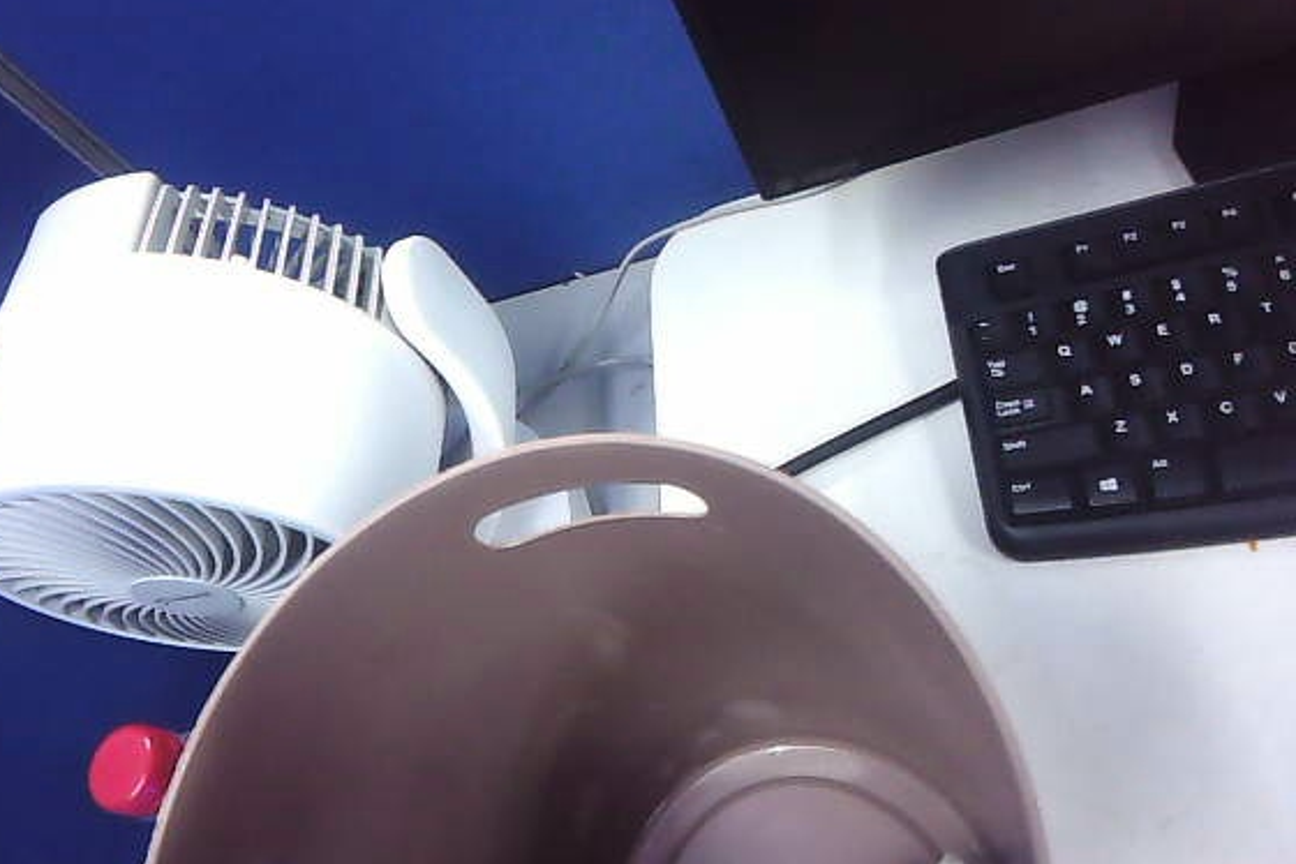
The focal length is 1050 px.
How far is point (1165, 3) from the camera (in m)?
0.326
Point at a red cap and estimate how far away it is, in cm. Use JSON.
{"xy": [137, 770], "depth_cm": 38.9}
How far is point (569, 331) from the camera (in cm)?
65.0
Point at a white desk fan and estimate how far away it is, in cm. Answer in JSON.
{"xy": [167, 440], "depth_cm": 38.1}
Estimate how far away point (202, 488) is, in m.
0.379
